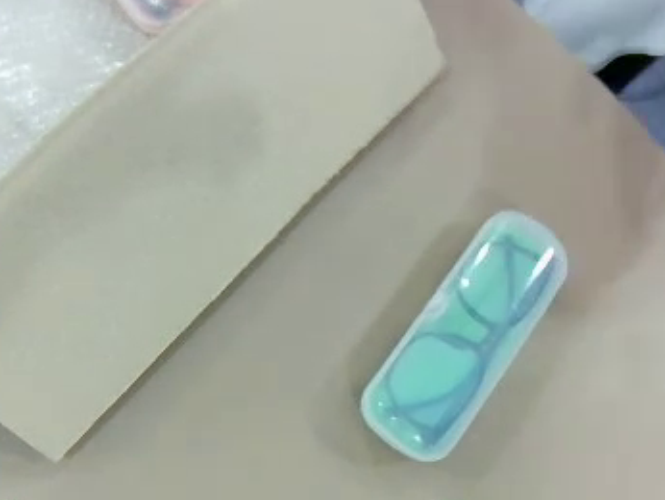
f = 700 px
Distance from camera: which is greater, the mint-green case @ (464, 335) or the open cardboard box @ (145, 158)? mint-green case
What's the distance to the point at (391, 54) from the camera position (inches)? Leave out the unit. 15.7
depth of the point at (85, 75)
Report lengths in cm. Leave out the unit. 38.9
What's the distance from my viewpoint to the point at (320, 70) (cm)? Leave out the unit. 37.1
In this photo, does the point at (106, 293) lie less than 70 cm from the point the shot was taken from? yep
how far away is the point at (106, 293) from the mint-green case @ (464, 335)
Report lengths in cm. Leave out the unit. 20.1
